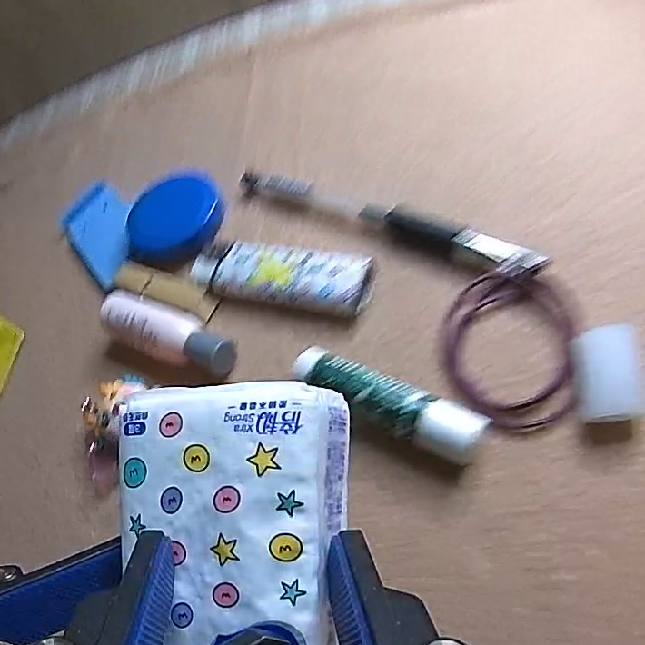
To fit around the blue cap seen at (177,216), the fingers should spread 0.050 metres.
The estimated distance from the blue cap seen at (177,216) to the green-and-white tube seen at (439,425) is 0.162 metres.
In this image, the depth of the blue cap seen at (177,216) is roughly 0.260 metres.
